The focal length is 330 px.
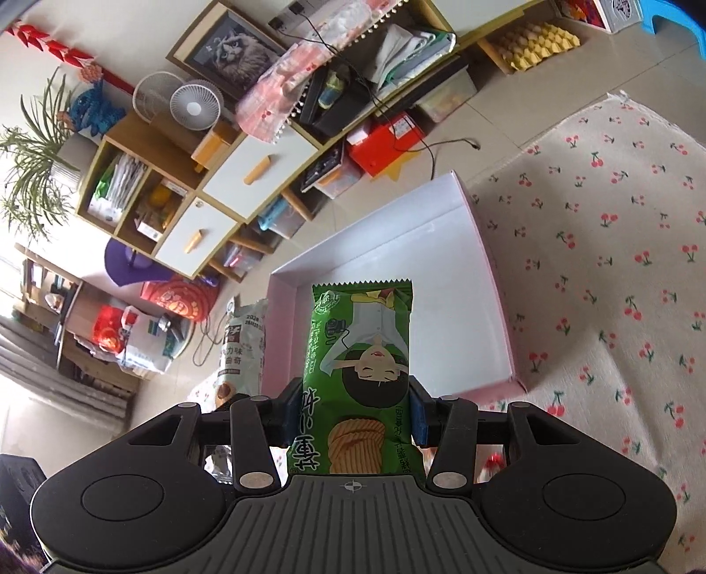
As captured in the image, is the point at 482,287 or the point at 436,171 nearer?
the point at 482,287

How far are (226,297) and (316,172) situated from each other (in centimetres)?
72.2

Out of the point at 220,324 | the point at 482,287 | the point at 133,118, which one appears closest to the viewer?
the point at 482,287

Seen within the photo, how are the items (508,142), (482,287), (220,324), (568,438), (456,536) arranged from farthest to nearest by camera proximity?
(220,324) > (508,142) > (482,287) > (568,438) > (456,536)

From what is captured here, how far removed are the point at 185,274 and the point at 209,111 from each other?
0.67 meters

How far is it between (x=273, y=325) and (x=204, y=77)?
1029 mm

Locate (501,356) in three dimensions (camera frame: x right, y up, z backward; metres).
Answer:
(0.107, -0.038, -0.222)

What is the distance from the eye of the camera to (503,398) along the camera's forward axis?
0.20 metres

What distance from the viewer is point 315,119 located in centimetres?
84.3

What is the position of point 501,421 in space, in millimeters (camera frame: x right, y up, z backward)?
(42, -33, -83)

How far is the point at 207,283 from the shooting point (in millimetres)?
1452

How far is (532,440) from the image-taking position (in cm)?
6.6

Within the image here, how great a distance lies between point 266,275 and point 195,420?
3.967ft

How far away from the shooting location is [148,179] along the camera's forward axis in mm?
936

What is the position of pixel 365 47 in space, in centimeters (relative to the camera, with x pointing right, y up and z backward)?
(3.3, 76.9, -76.6)

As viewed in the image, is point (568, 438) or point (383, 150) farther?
point (383, 150)

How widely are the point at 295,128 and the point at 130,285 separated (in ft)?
4.32

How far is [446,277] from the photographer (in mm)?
285

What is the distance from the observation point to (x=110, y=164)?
0.83 metres

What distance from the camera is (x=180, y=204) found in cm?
109.0

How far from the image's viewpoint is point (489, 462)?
7.64 inches

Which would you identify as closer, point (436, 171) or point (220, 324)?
point (436, 171)

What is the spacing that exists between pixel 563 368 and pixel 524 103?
87.3 centimetres
